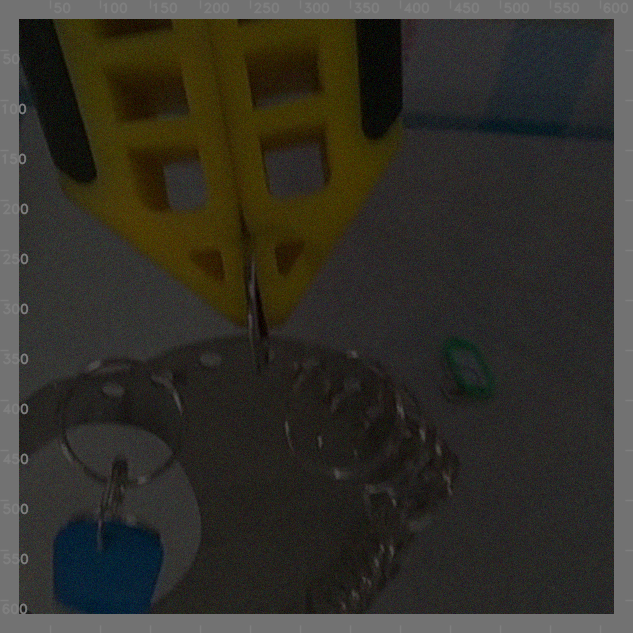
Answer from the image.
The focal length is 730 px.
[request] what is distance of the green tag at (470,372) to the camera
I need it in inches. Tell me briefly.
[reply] The depth of the green tag at (470,372) is 16.0in.
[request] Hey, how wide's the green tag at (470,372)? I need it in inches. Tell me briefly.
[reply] In reality, the green tag at (470,372) is 1.1in wide.
